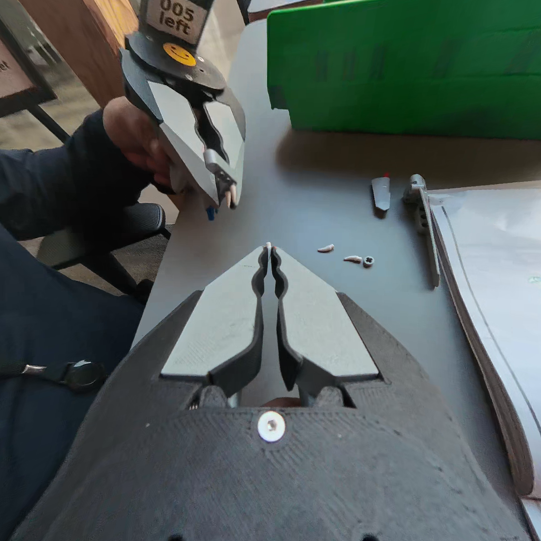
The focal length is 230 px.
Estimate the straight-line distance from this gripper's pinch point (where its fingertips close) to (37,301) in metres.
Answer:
0.269

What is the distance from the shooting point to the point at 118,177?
28.4cm

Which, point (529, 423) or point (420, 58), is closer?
point (529, 423)

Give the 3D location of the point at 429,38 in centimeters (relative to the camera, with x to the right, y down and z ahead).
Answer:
(11.4, -16.6, 16.3)

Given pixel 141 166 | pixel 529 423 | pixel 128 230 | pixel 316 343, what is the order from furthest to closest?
1. pixel 128 230
2. pixel 141 166
3. pixel 529 423
4. pixel 316 343

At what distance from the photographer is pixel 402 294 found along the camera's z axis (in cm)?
16.1

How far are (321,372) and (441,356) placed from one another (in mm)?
119

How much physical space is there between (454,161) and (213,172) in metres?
0.217

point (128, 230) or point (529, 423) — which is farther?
point (128, 230)

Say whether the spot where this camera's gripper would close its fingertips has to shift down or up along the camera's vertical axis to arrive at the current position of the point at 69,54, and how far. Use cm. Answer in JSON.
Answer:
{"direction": "up", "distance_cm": 55.8}

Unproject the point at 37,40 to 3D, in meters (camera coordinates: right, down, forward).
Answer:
(-2.910, -2.882, 2.839)

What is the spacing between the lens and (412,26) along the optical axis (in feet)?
0.526

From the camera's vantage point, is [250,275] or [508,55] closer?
[250,275]

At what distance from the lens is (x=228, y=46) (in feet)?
8.592

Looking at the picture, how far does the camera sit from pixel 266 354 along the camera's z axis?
0.527 feet

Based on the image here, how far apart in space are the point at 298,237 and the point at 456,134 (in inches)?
7.15

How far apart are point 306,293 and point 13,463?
0.279 m

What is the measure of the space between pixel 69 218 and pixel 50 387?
0.228m

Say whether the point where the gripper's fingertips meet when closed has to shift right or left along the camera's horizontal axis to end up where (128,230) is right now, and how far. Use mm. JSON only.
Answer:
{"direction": "left", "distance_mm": 237}

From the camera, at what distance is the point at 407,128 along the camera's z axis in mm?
224

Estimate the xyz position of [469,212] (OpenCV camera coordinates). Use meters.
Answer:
(0.148, -0.043, 0.169)

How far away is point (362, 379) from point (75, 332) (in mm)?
320

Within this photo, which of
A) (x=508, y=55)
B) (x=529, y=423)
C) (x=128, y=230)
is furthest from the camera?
(x=128, y=230)

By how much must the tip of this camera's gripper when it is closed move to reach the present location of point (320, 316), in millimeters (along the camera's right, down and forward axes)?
(19, 31, -69)

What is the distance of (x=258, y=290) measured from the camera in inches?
4.18

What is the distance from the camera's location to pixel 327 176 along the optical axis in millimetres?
229

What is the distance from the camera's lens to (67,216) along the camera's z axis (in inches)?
12.61
